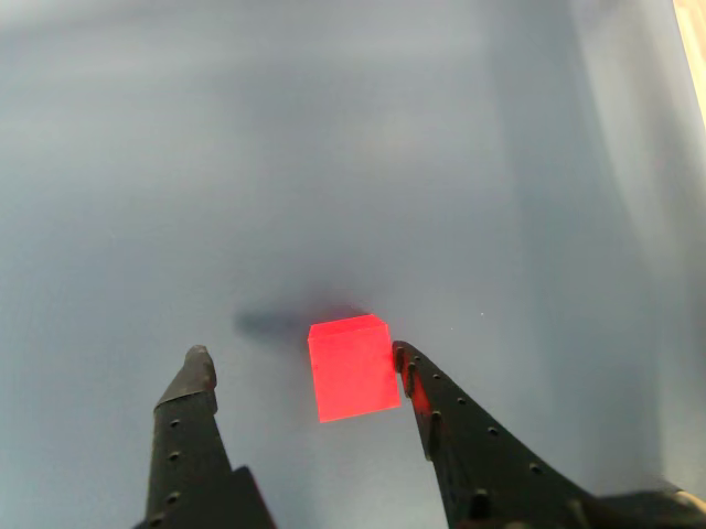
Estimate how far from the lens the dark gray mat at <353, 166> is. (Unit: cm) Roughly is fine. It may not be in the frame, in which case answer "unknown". approximately 15 cm
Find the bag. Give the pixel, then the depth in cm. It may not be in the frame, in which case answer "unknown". unknown
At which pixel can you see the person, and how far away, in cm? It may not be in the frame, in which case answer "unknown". unknown
